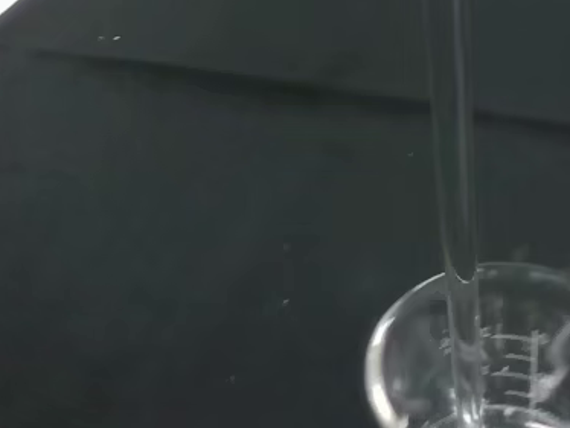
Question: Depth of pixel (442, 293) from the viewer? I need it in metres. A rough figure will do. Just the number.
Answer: 0.25

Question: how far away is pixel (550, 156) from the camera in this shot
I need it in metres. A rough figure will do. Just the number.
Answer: 0.42

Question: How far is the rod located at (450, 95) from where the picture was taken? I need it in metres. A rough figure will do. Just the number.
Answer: 0.46

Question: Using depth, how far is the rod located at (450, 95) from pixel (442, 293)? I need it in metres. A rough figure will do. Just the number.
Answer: 0.23

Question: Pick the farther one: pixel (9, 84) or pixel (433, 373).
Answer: pixel (9, 84)

